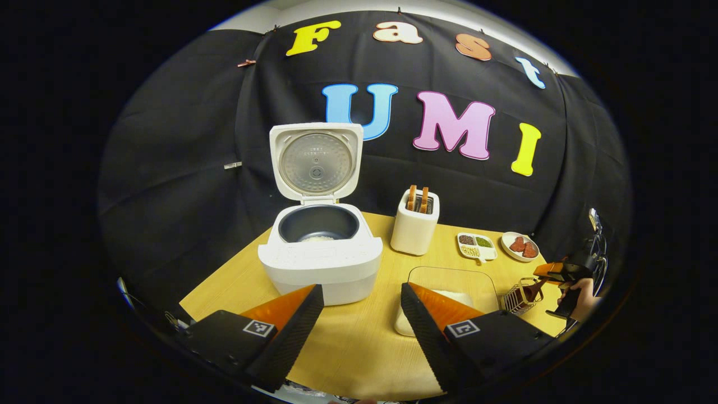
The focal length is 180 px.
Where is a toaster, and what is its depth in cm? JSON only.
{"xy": [415, 224], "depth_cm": 48.1}
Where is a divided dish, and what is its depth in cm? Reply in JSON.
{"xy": [477, 247], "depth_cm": 54.1}
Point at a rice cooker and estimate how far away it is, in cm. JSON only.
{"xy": [320, 252], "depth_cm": 27.3}
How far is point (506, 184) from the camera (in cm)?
62.2
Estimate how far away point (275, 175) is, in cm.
44.2
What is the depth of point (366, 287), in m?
0.309
